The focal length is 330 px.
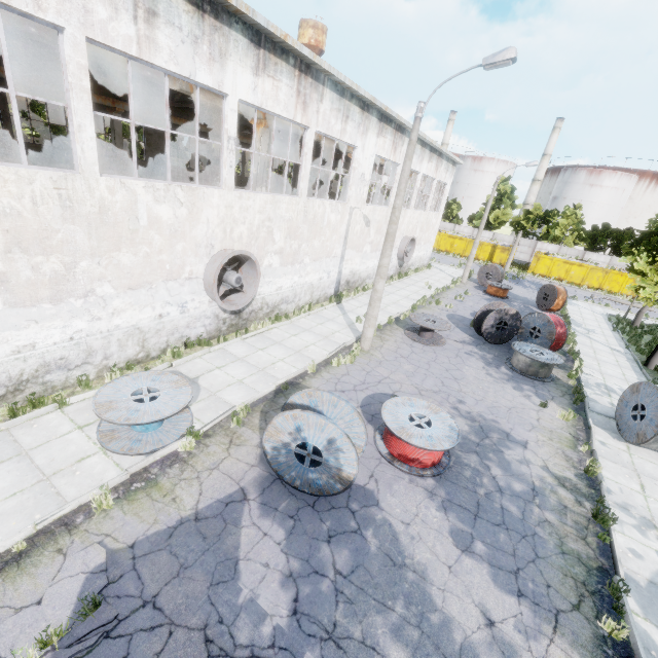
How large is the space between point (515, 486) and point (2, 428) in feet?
39.6

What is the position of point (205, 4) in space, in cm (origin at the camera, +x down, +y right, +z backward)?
(-823, -314, -834)

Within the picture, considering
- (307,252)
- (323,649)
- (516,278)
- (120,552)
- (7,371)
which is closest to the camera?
(323,649)

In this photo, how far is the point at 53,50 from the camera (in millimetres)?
11195

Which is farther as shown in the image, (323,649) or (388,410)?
(388,410)

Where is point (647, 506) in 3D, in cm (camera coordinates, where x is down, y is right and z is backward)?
(454, 814, -841)

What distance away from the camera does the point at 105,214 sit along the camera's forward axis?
8.12 metres

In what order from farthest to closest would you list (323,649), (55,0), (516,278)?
(516,278), (55,0), (323,649)

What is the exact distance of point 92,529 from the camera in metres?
5.72

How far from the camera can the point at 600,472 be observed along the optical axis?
909cm

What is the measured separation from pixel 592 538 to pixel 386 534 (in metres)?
4.77

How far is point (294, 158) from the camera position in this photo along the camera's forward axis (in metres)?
38.7

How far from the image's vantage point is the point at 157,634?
15.1 ft

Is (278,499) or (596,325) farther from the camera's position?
(596,325)

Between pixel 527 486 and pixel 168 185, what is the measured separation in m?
12.5

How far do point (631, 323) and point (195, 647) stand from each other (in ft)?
107

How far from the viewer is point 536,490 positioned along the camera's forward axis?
827 cm

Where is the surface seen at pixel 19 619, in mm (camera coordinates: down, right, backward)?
(3962, -4229, -4488)

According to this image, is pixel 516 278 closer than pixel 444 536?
No

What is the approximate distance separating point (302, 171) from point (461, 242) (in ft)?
122

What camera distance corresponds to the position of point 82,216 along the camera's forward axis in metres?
7.74

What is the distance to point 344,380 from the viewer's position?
11.5 meters

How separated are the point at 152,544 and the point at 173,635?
4.83 ft
